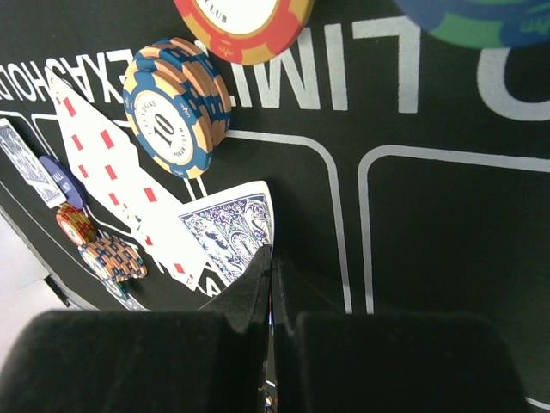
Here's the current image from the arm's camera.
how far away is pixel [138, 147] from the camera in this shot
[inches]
Estimated at 6.6 inches.
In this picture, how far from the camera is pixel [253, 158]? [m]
Pixel [253, 158] sits about 0.124 metres away.
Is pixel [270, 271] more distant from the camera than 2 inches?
Yes.
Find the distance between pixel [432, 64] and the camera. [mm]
About 74 millimetres from the camera.
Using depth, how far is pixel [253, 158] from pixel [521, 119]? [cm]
approx 8.1 centimetres
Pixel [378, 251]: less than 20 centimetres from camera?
Yes.
